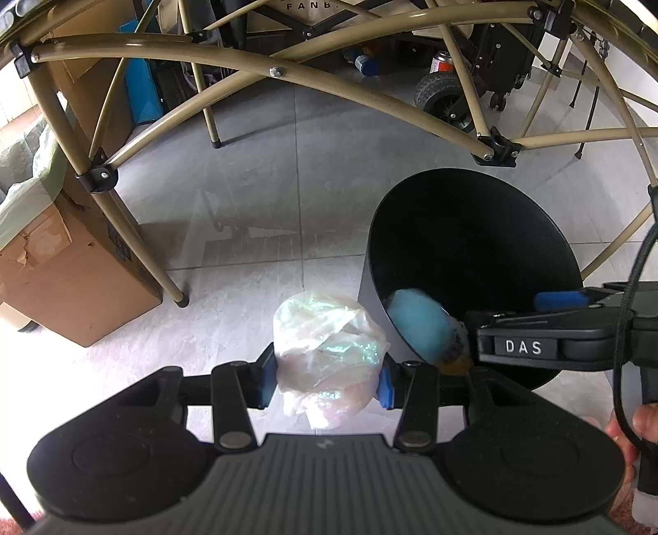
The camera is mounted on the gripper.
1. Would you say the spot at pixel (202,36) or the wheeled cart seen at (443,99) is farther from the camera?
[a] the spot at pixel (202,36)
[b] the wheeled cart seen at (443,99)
b
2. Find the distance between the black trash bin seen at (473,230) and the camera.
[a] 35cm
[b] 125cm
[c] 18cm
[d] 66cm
a
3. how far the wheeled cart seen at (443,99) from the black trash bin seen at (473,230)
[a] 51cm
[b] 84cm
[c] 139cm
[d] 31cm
a
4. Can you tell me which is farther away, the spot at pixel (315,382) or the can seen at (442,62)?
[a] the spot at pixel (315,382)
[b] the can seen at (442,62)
b
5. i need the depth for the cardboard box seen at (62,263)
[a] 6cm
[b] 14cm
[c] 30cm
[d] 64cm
c
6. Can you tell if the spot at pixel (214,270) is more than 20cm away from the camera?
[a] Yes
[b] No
a
